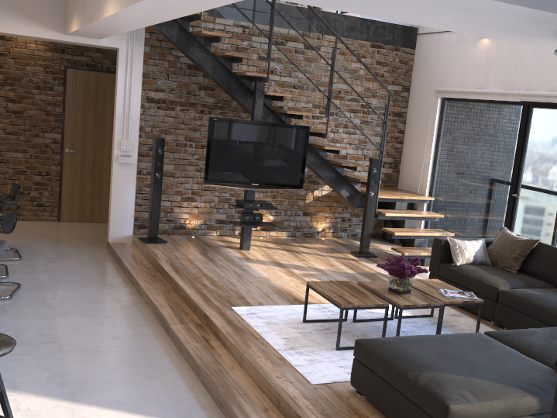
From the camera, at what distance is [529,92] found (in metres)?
7.30

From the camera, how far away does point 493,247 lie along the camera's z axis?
22.2 ft

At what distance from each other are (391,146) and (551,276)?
3762mm

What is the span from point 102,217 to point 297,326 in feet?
17.4

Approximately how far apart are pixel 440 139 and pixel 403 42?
147 cm

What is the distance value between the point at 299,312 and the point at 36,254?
3525 millimetres

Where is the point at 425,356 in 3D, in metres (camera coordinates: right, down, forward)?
(0.86, 0.86, 3.94)

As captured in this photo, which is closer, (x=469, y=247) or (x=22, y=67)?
(x=469, y=247)

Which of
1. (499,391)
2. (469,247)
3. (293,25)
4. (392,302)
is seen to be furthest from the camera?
(293,25)

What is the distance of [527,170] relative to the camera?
7453mm

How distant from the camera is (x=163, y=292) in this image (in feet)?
21.2

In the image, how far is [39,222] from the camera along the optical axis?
958 cm

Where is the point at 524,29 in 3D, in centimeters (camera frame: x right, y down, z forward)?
(79, -58, 217)

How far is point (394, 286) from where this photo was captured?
5.41m

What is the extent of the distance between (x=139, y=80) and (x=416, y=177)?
3.82 meters

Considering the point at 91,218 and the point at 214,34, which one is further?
the point at 91,218

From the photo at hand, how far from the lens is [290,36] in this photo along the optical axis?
303 inches

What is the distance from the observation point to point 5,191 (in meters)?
9.46

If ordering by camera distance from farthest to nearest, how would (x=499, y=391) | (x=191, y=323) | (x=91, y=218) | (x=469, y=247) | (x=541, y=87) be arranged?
(x=91, y=218) → (x=541, y=87) → (x=469, y=247) → (x=191, y=323) → (x=499, y=391)

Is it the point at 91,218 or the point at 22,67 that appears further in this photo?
the point at 91,218

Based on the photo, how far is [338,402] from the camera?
4.11 m

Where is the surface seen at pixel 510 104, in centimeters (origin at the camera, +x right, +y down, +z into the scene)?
(263, -119, 771)

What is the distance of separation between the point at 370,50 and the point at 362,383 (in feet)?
19.6
